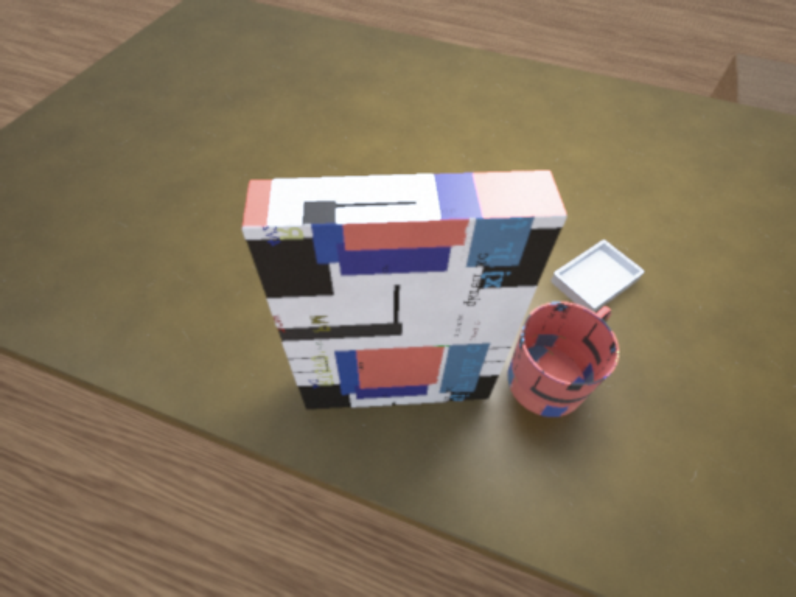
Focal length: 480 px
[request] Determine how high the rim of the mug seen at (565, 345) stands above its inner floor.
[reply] 7 cm.
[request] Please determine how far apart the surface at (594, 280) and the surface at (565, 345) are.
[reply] 11 cm.
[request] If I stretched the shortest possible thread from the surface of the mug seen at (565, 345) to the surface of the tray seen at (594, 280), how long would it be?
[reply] 3 cm.
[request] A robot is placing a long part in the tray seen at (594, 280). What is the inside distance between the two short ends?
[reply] 8 cm.
